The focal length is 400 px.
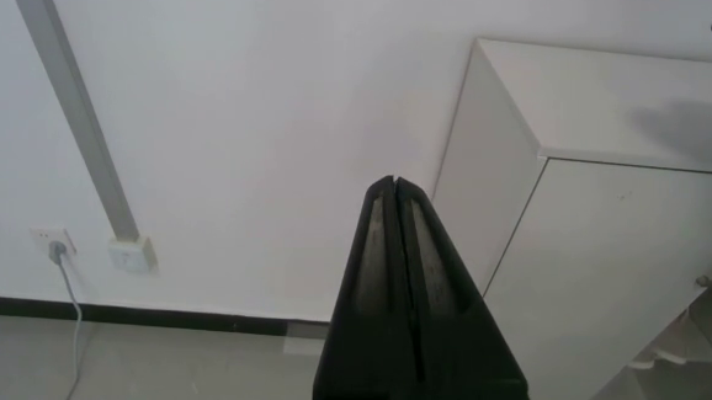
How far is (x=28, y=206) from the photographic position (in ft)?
2.397

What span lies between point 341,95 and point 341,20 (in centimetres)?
10.1

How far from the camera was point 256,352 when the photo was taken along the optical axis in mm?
923

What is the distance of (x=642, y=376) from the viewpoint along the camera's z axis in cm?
79.3

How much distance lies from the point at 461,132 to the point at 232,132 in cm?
34.0

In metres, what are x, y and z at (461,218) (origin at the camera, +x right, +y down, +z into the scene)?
(0.135, 0.024, 0.514)

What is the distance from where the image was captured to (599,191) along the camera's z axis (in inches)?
12.93

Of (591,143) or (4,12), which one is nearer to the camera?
(591,143)

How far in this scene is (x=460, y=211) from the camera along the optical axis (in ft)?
1.713

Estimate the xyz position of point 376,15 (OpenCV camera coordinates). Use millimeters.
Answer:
(26, -234, 512)

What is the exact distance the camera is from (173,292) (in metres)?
0.875

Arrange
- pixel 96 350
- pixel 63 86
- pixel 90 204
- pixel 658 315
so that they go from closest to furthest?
pixel 658 315 → pixel 63 86 → pixel 90 204 → pixel 96 350

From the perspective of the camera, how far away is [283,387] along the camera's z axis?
0.877m

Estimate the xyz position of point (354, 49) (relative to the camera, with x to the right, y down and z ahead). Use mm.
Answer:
(-3, -200, 539)

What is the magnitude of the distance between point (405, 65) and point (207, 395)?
77.9 centimetres

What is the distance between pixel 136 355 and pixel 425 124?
0.816 metres

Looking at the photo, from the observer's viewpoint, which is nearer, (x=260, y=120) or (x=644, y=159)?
(x=644, y=159)

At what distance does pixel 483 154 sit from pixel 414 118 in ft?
0.575

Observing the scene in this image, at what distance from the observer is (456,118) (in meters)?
0.569

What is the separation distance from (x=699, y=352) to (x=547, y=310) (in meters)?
0.440

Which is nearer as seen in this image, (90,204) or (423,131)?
(423,131)

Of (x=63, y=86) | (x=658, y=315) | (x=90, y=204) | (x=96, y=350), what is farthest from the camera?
(x=96, y=350)

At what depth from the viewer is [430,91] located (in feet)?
1.873
